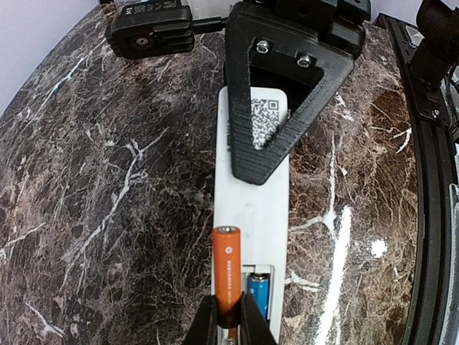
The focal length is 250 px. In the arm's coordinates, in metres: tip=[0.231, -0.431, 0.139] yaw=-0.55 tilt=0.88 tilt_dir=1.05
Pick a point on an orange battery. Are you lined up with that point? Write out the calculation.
Orange battery: pixel (226, 273)
Where the gripper would land, going straight down: (229, 304)
Error right in the picture ≈ -0.001 m
Error up in the picture ≈ 0.013 m
Picture right, in the arm's axes = (cos(yaw), sin(yaw)) = (cos(-0.55), sin(-0.55)) = (0.853, -0.523)
Picture up, in the arm's axes = (-sin(yaw), cos(yaw)) = (0.523, 0.853)
Move = error right × picture right + error up × picture up = -0.001 × (0.853, -0.523) + 0.013 × (0.523, 0.853) = (0.006, 0.012) m
New position = tip + move = (0.231, -0.431) + (0.006, 0.012) = (0.237, -0.419) m
Distance to move = √(0.006² + 0.012²) = 0.013 m
Lined up (within 0.02 m)? 0.013 < 0.02, so yes
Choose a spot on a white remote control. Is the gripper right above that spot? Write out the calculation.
White remote control: pixel (251, 208)
Where the gripper would land, going straight down: (229, 304)
Error right in the picture ≈ 0.011 m
Error up in the picture ≈ 0.042 m
Picture right, in the arm's axes = (cos(yaw), sin(yaw)) = (cos(-0.55), sin(-0.55)) = (0.853, -0.523)
Picture up, in the arm's axes = (-sin(yaw), cos(yaw)) = (0.523, 0.853)
Move = error right × picture right + error up × picture up = 0.011 × (0.853, -0.523) + 0.042 × (0.523, 0.853) = (0.031, 0.030) m
New position = tip + move = (0.231, -0.431) + (0.031, 0.030) = (0.262, -0.401) m
Distance to move = √(0.031² + 0.030²) = 0.043 m
Lined up (within 0.02 m)? 0.043 ≥ 0.02, so no
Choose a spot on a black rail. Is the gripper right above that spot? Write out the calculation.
Black rail: pixel (434, 180)
Where the gripper would land, going straight down: (229, 304)
Error right in the picture ≈ 0.255 m
Error up in the picture ≈ 0.099 m
Picture right, in the arm's axes = (cos(yaw), sin(yaw)) = (cos(-0.55), sin(-0.55)) = (0.853, -0.523)
Picture up, in the arm's axes = (-sin(yaw), cos(yaw)) = (0.523, 0.853)
Move = error right × picture right + error up × picture up = 0.255 × (0.853, -0.523) + 0.099 × (0.523, 0.853) = (0.269, -0.049) m
New position = tip + move = (0.231, -0.431) + (0.269, -0.049) = (0.500, -0.480) m
Distance to move = √(0.269² + (-0.049)²) = 0.273 m
Lined up (within 0.02 m)? 0.273 ≥ 0.02, so no
